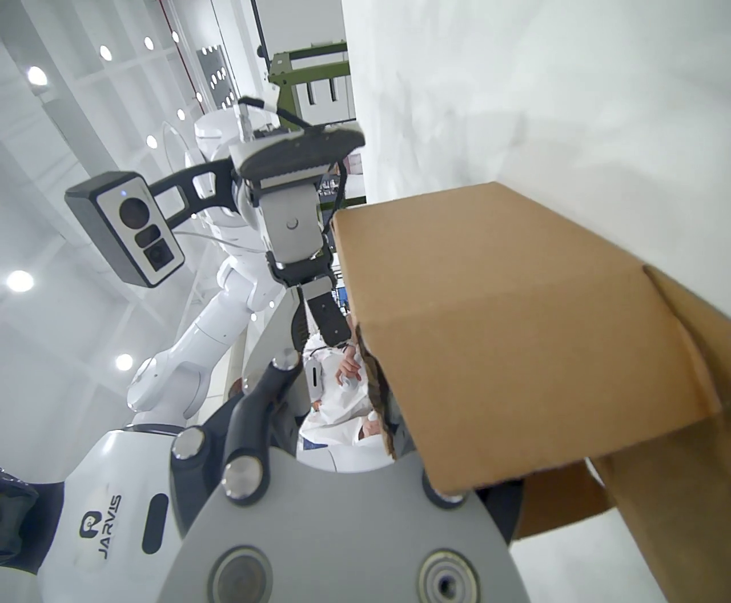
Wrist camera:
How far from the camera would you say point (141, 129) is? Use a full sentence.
The estimated depth of point (141, 129) from the camera is 450.7cm.

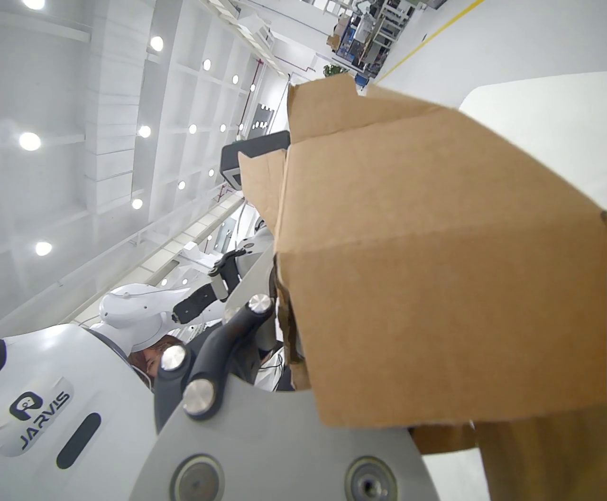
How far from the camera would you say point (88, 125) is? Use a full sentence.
The estimated depth of point (88, 125) from the camera is 361.6cm.

